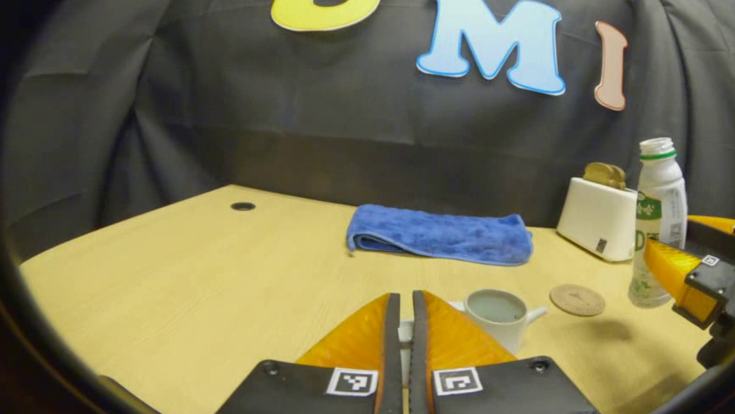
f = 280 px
Work out how far the round cork coaster at [577, 300] is from the camera's viewpoint. Reply in plain English.
=> The depth is 0.290 metres.
Give the depth of point [424, 201] relative to the camera. Reply in plain English.
=> Close to 0.668 metres.
Please compute the straight-line distance between point [446, 89] and the round cork coaster at [577, 300]. Reply in plain English.
=> approx 0.580 metres
What's the camera depth reading for point [446, 89]? Reply in plain English.
=> Roughly 0.573 metres from the viewpoint.
